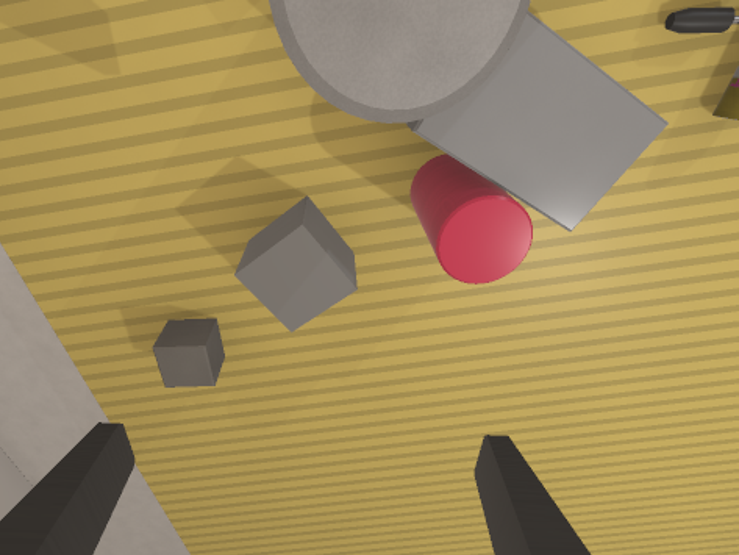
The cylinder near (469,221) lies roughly 11.5 centimetres from the fingertips.
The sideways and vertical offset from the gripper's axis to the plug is 17.6 centimetres right and 10.5 centimetres up.
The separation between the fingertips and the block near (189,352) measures 16.9 centimetres.
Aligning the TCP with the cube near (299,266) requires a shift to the left.
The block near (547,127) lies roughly 15.2 centimetres from the fingertips.
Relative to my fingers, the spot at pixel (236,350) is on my left.
